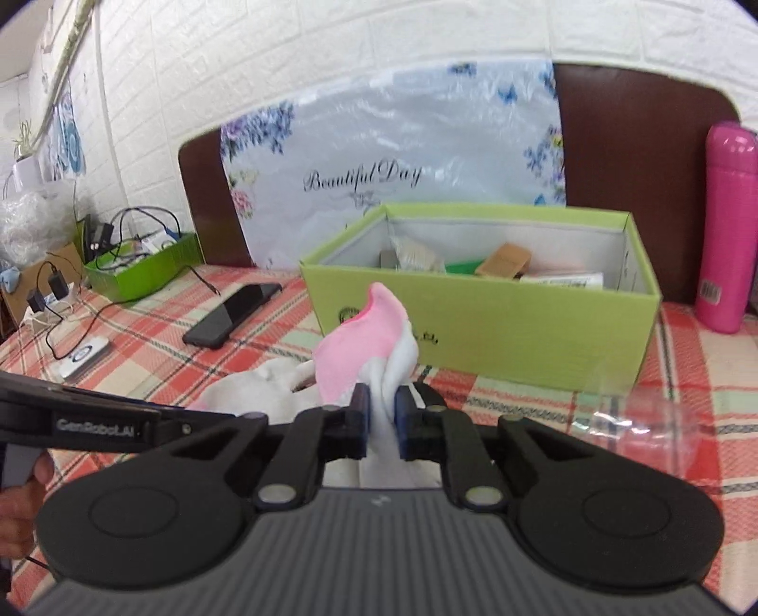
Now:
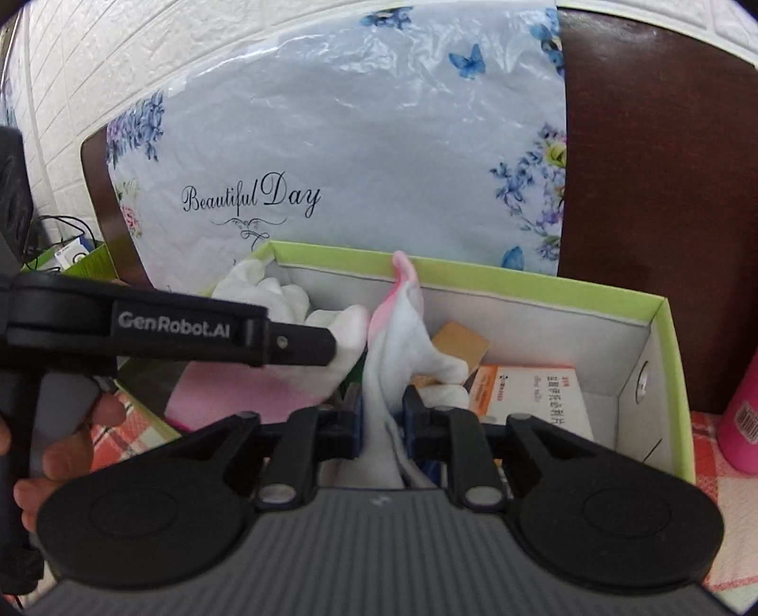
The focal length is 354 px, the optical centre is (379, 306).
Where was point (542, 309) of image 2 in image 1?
[560, 228]
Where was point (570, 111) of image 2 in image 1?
[562, 118]
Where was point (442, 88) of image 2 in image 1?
[495, 109]
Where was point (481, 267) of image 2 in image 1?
[523, 206]
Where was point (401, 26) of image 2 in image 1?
[470, 74]
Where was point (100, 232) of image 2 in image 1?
[191, 224]
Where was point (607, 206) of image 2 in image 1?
[588, 167]
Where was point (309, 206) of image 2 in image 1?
[414, 180]
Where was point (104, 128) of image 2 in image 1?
[216, 130]
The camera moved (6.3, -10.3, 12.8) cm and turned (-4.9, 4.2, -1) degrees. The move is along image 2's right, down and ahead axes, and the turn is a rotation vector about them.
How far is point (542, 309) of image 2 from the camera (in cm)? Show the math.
In image 1: (560, 228)
Lens distortion: too large to triangulate
Estimated depth: about 18.9 cm
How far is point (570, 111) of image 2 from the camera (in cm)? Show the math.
In image 1: (562, 118)
Lens distortion: too large to triangulate
Estimated depth: about 13.9 cm
